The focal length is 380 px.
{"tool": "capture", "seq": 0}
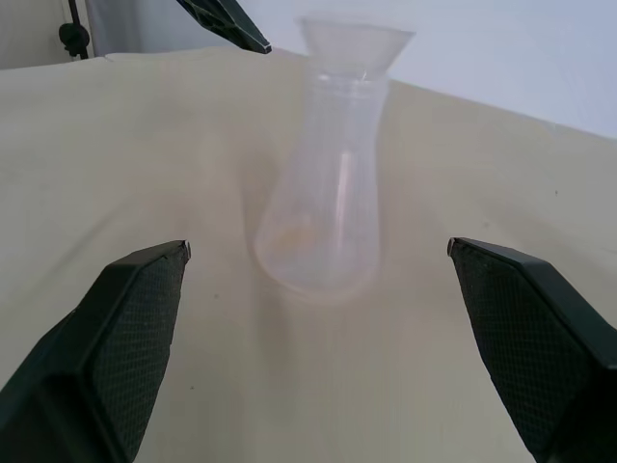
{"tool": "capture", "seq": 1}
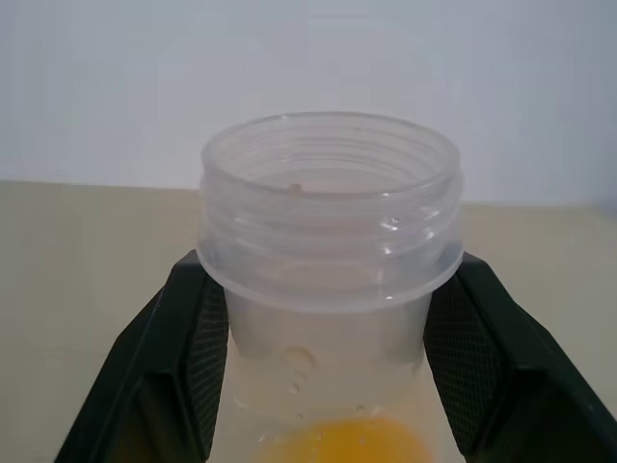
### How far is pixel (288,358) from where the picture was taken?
about 7.6 centimetres

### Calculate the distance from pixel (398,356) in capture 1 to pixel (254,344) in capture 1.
about 3.0 centimetres

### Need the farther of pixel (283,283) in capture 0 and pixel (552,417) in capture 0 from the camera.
pixel (283,283) in capture 0

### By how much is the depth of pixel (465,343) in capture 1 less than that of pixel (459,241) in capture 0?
3.0 centimetres

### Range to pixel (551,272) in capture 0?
about 7.1 centimetres

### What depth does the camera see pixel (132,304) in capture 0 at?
about 6.7 centimetres

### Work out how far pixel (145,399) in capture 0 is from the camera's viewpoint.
about 7.1 centimetres

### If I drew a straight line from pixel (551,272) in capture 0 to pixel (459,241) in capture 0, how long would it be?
about 2.8 centimetres

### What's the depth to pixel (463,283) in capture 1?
about 7.1 centimetres

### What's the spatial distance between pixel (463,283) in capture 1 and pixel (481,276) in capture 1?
about 0.5 centimetres

